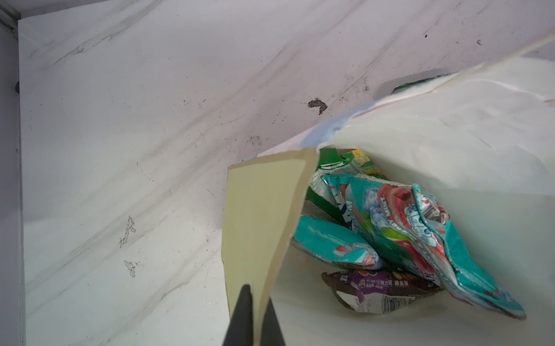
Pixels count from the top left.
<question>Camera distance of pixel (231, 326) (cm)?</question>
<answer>Maybe 7.1 centimeters.</answer>
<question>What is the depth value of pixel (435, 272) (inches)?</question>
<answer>The depth is 8.0 inches.</answer>
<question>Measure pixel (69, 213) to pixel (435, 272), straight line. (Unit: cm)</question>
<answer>Roughly 49.9 centimeters.</answer>
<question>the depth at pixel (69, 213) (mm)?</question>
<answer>I'd estimate 349 millimeters.</answer>
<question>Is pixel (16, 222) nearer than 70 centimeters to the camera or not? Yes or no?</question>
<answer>yes</answer>
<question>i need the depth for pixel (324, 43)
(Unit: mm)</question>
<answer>It's 415 millimeters away.</answer>
